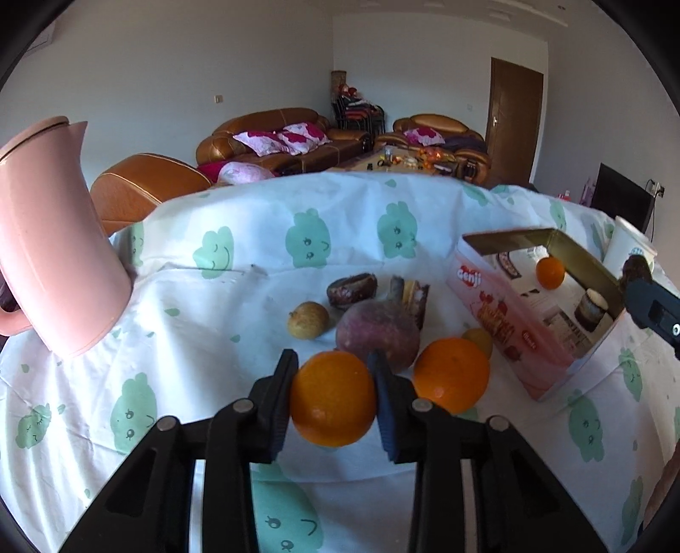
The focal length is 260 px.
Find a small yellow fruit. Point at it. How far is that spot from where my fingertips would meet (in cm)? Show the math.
Where the fingertips would meet: pixel (332, 359), depth ~ 13.1 cm
Small yellow fruit: pixel (308, 321), depth ~ 17.4 cm
Forward = object depth - fingertip depth = 17.4 - 13.1 = 4.3 cm
Right of the fingertips ~ -1.6 cm
Down from the fingertips ~ -1.4 cm
Total distance = sqrt(forward**2 + right**2 + down**2) = sqrt(4.3**2 + (-1.6)**2 + (-1.4)**2) = 4.8 cm
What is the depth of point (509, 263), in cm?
24.5
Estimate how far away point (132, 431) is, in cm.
11.5
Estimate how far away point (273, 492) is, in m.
0.100
